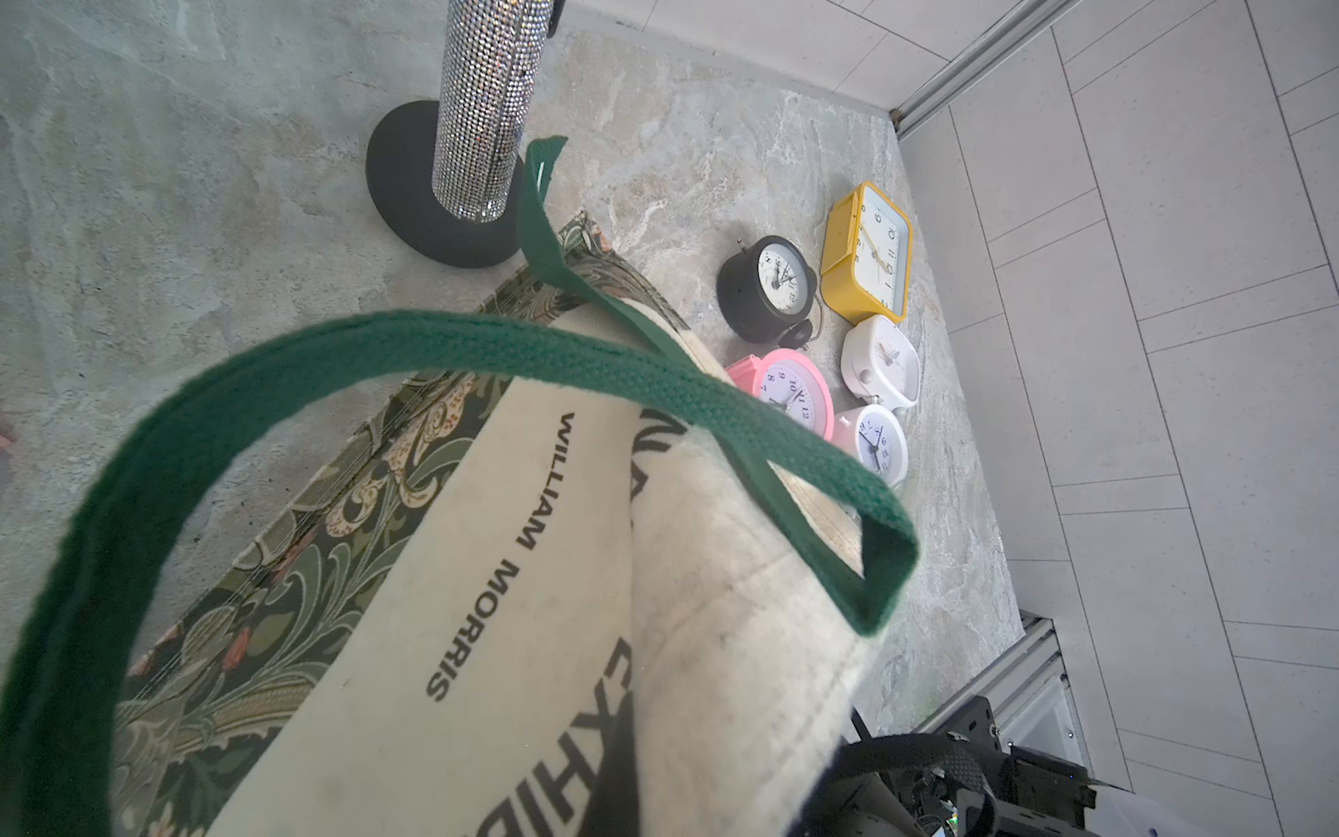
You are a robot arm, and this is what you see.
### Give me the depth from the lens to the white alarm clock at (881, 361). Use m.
0.519 meters

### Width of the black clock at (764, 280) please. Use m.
0.098 meters

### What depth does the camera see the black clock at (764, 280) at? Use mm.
445 millimeters

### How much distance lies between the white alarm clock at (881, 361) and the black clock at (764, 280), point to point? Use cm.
17.6 centimeters

